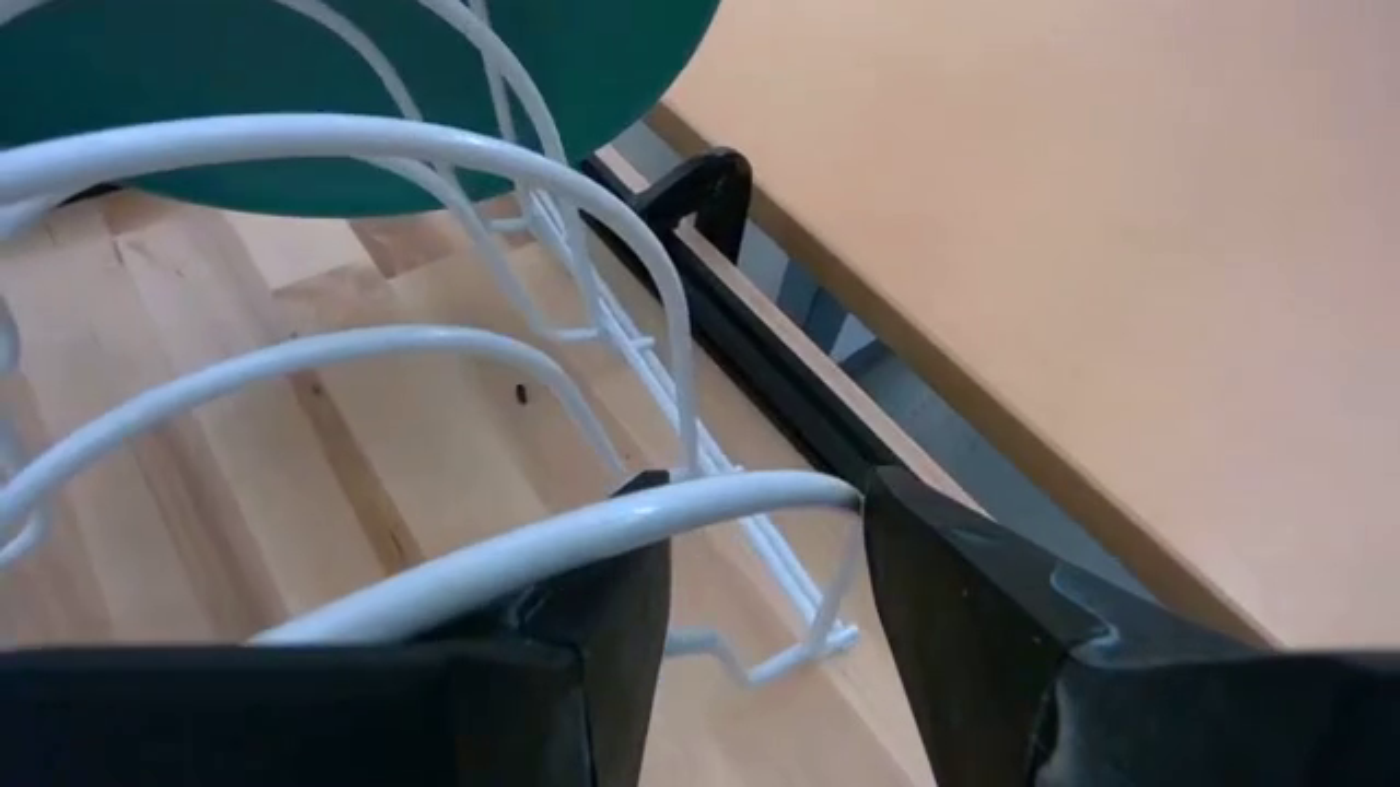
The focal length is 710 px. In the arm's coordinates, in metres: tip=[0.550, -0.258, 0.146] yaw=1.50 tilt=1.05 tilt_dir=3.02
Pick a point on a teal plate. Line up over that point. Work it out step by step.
Teal plate: at (110, 62)
Where the gripper would land: (679, 739)
Offset right in the image ≈ -0.162 m
Offset up in the image ≈ 0.124 m
Image right, in the arm's axes = (cos(yaw), sin(yaw)) = (cos(1.50), sin(1.50)) = (0.071, 0.997)
Image up, in the arm's axes = (-sin(yaw), cos(yaw)) = (-0.997, 0.071)
Move = offset right × image right + offset up × image up = -0.162 × (0.071, 0.997) + 0.124 × (-0.997, 0.071) = (-0.135, -0.153) m
Target = tip + move = (0.550, -0.258) + (-0.135, -0.153) = (0.415, -0.411) m
Length of the move = √((-0.135)² + (-0.153)²) = 0.204 m
Lined up before moving (within 0.02 m)? 0.204 ≥ 0.02, so no
